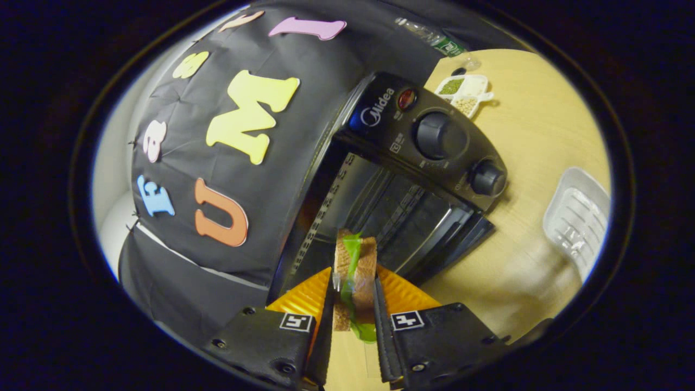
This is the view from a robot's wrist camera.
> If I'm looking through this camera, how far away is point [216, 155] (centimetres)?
46.9
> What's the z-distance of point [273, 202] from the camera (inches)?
22.4
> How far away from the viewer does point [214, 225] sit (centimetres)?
57.7
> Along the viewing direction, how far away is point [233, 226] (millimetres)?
592
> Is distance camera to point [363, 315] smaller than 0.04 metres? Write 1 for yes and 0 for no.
0
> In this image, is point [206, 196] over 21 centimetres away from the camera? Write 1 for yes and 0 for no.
1
